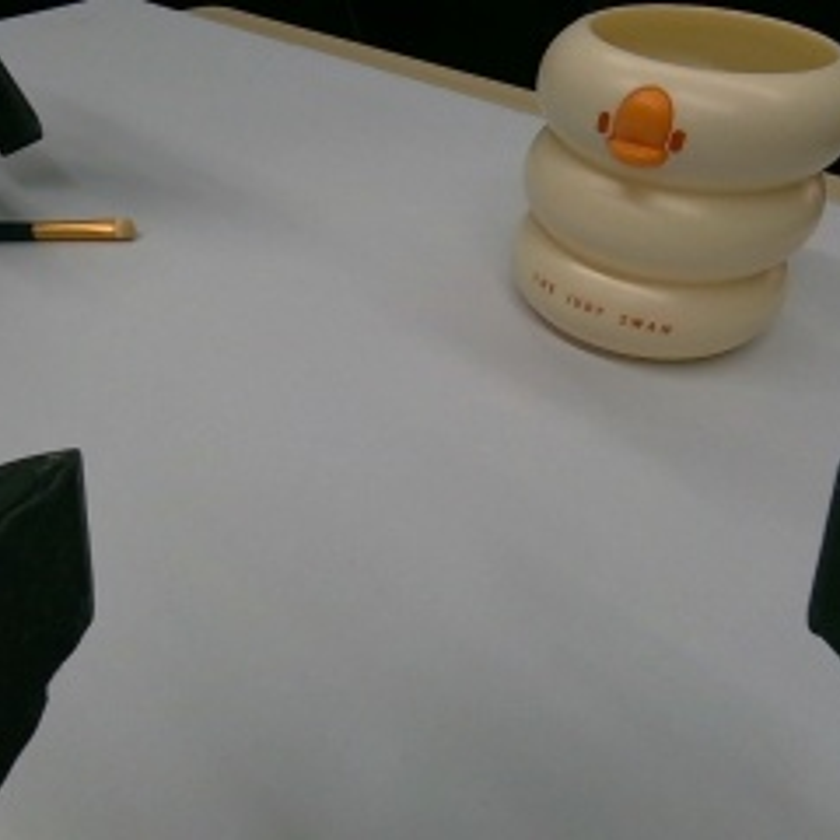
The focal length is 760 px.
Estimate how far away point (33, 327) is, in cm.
28.4
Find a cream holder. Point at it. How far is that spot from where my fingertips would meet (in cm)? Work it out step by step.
Where the fingertips would meet: at (433, 464), depth: about 11.2 cm
Cream holder: at (666, 236), depth: about 23.8 cm
Ahead = object depth - fingertip depth = 23.8 - 11.2 = 12.6 cm
Right of the fingertips: about 8.3 cm
Down from the fingertips: about -6.4 cm
Straight-line distance = sqrt(ahead^2 + right^2 + down^2) = sqrt(12.6^2 + 8.3^2 + (-6.4)^2) = 16.4 cm
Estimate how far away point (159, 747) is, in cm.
16.7
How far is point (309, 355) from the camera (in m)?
0.275
